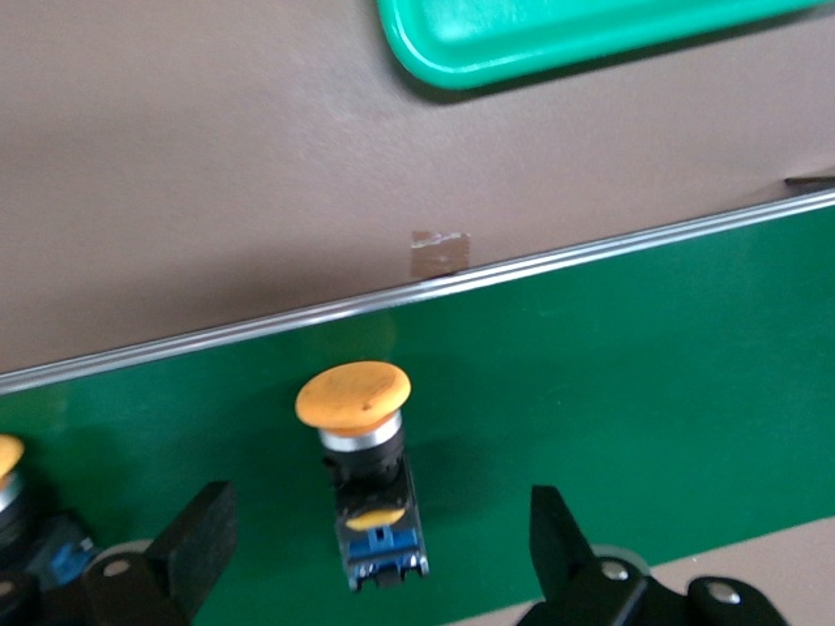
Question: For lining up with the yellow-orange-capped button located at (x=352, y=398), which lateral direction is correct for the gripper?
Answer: left

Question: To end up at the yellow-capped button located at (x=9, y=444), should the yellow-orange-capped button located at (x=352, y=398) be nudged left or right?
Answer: left

